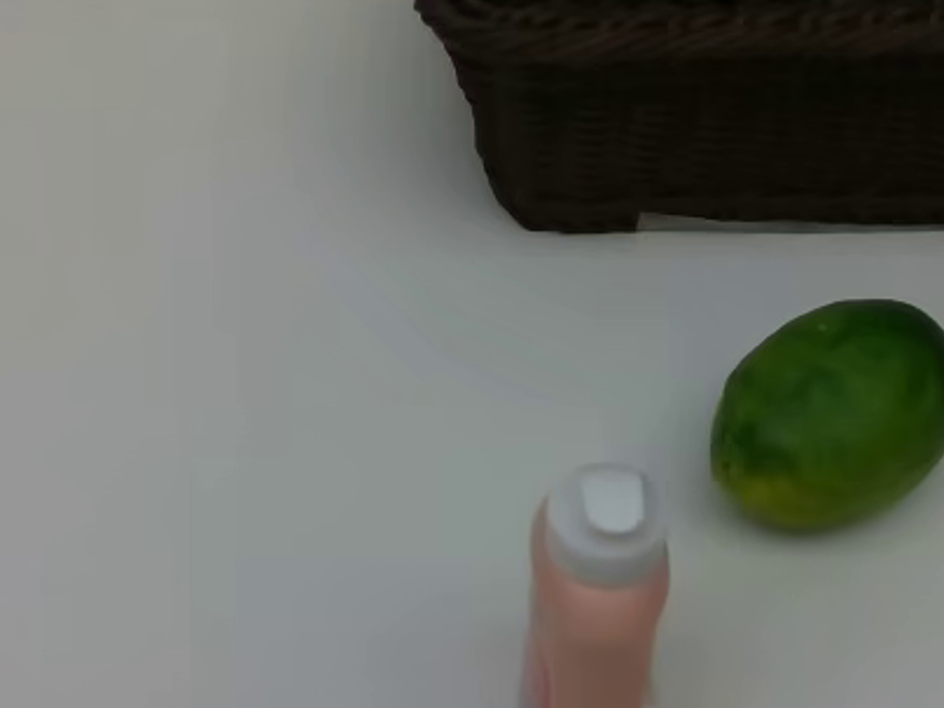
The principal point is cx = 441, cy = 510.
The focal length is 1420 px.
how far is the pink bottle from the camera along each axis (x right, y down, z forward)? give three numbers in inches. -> [1.4, 0.1, 12.3]
